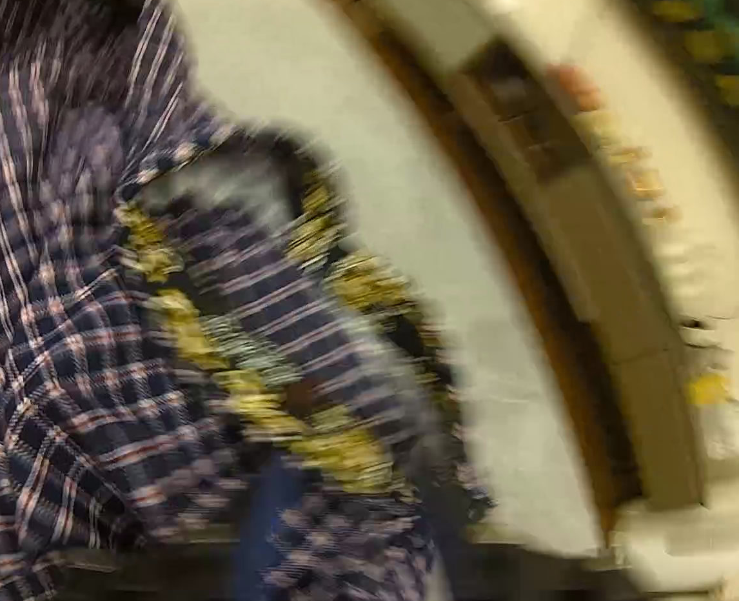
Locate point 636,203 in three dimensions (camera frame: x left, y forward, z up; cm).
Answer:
(-86.5, 107.2, 34.3)

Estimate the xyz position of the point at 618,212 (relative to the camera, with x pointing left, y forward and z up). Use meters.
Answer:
(-0.738, 1.008, 0.285)

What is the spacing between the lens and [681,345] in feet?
3.06

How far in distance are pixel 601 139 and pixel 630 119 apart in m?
0.14

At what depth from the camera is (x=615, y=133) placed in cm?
107.6

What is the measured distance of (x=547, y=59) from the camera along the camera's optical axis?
43.89 inches

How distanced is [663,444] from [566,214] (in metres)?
0.80

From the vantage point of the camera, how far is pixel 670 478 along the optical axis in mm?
964

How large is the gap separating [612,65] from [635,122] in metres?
0.21

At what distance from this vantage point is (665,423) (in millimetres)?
982

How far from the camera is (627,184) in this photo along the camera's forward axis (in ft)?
3.54

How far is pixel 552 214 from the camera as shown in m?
1.14

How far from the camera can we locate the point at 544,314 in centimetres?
117.7

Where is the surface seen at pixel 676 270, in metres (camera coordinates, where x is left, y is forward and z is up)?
(-1.024, 1.052, 0.139)

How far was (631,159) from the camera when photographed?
1.07 metres

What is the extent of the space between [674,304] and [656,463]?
0.52 meters
